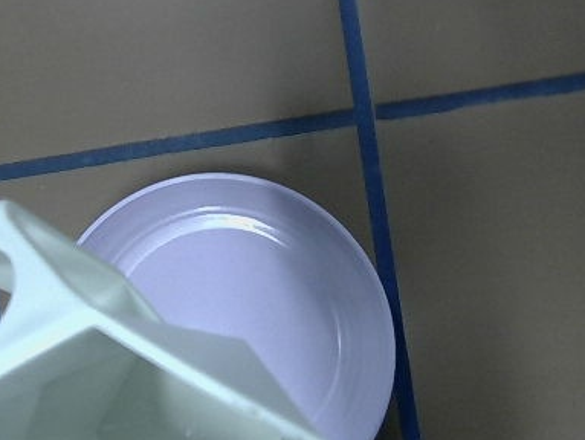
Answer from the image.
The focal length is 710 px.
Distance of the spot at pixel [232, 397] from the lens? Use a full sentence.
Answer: The range from the camera to the spot at pixel [232, 397] is 14 centimetres.
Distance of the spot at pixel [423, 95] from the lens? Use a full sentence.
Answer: The range from the camera to the spot at pixel [423, 95] is 41 centimetres.
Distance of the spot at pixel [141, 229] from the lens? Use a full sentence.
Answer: The range from the camera to the spot at pixel [141, 229] is 41 centimetres.
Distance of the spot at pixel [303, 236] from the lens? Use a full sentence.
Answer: The range from the camera to the spot at pixel [303, 236] is 40 centimetres.
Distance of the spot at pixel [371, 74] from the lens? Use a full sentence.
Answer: The range from the camera to the spot at pixel [371, 74] is 41 centimetres.
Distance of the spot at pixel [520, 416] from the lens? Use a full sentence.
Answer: The range from the camera to the spot at pixel [520, 416] is 41 centimetres.
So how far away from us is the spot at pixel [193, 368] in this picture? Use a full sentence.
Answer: The camera's distance to the spot at pixel [193, 368] comes out to 14 centimetres.
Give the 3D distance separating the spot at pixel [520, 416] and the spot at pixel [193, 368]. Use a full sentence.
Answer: The segment joining the spot at pixel [520, 416] and the spot at pixel [193, 368] has a length of 32 centimetres.
